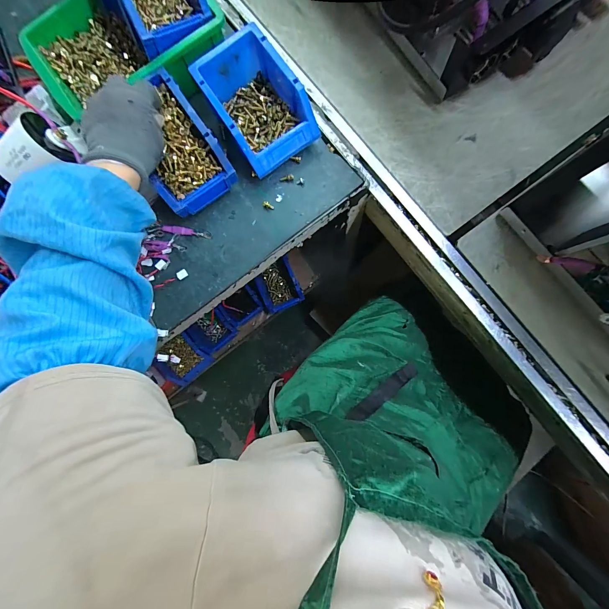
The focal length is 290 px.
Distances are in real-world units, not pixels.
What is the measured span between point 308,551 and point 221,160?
41.2 cm

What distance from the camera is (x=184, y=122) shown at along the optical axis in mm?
396

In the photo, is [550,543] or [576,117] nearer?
[576,117]

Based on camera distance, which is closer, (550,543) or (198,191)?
(198,191)

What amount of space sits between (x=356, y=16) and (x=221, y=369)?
109.1 centimetres

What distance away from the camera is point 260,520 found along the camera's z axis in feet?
0.559

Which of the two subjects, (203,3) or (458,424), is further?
(458,424)

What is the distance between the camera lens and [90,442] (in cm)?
17.8

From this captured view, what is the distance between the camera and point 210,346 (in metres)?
0.791

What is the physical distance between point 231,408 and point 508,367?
0.996 m

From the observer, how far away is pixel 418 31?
1.456 feet

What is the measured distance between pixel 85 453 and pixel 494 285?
47.5 centimetres

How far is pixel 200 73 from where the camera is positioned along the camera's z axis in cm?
38.4

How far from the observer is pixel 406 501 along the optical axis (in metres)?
0.218

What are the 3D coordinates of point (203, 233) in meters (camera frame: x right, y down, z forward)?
(-0.153, -0.107, 0.439)

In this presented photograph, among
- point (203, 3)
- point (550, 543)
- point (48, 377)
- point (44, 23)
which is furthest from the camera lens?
point (550, 543)

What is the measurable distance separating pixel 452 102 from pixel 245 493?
548 mm

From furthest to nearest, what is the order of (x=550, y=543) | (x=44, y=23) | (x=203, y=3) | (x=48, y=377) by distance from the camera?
1. (x=550, y=543)
2. (x=44, y=23)
3. (x=203, y=3)
4. (x=48, y=377)

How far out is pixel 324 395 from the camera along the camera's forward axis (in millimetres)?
429

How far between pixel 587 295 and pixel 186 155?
55.5cm

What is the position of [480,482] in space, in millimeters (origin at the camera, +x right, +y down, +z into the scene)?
(274, 278, 454)

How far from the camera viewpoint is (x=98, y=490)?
0.512 ft

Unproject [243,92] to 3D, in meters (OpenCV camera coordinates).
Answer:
(-0.092, -0.318, 0.437)
